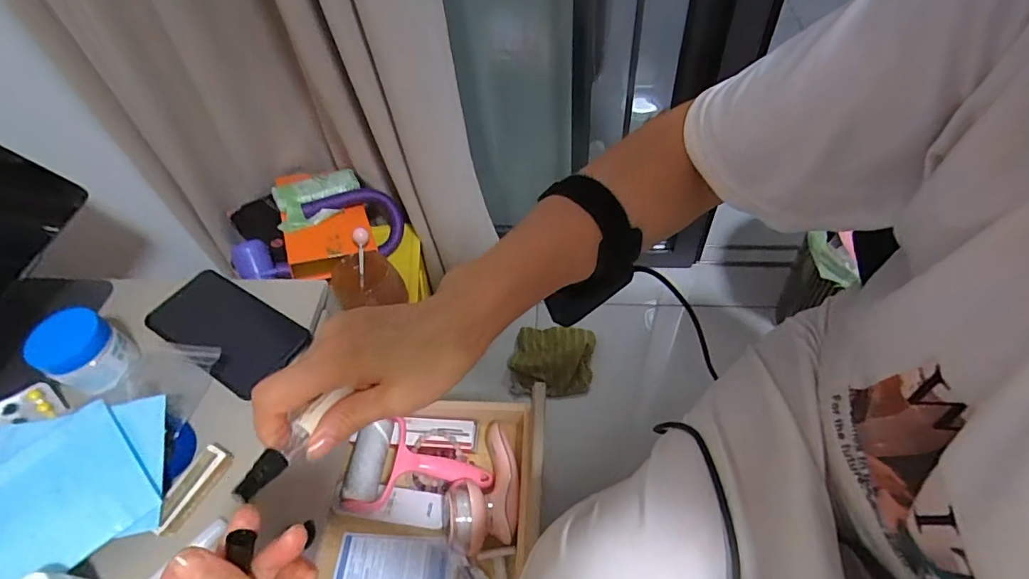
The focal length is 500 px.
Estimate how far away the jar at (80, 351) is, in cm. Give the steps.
Edge pixels: (38, 324), (121, 379)
Real size parallel to the image plane: about 8.7 cm
Size in the image = sqrt((121 - 38)^2 + (379 - 324)^2) = 100 px
Distance = focal length * real size / size in the image = 500 * 8.7 / 100 = 43.5 cm
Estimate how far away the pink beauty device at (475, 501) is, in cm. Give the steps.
Edge pixels: (497, 423), (497, 540)
Real size parallel to the image plane: about 14.4 cm
Size in the image = 540 - 423 = 117 px
Distance = focal length * real size / size in the image = 500 * 14.4 / 117 = 61.5 cm
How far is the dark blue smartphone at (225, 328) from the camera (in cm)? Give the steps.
Edge pixels: (176, 290), (280, 369)
Real size parallel to the image plane: about 12.5 cm
Size in the image = sqrt((280 - 176)^2 + (369 - 290)^2) = 131 px
Distance = focal length * real size / size in the image = 500 * 12.5 / 131 = 47.7 cm
